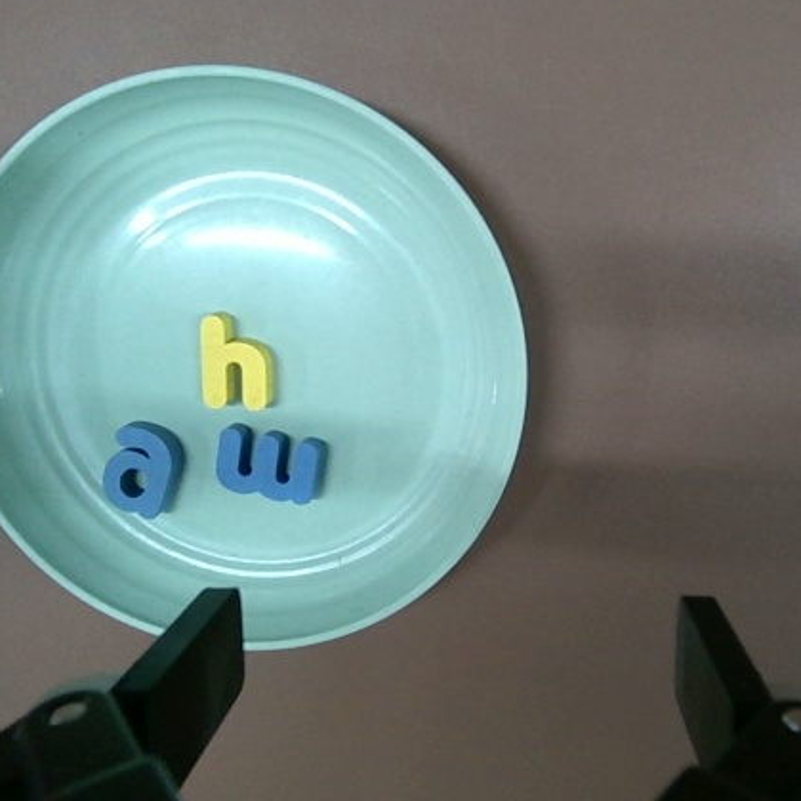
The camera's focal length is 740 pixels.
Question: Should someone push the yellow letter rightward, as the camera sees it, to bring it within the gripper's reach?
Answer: yes

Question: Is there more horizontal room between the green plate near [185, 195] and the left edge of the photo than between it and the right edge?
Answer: no

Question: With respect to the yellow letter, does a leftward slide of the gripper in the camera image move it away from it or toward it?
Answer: toward it

